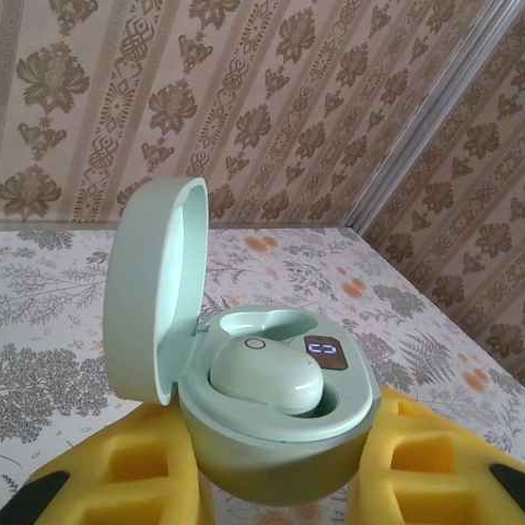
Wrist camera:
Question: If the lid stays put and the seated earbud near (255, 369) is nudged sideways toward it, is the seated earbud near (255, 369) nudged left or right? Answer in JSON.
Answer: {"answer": "left"}

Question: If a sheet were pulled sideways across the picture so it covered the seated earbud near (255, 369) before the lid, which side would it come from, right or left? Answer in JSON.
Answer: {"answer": "right"}

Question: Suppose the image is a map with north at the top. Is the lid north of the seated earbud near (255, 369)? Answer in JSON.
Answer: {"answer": "yes"}

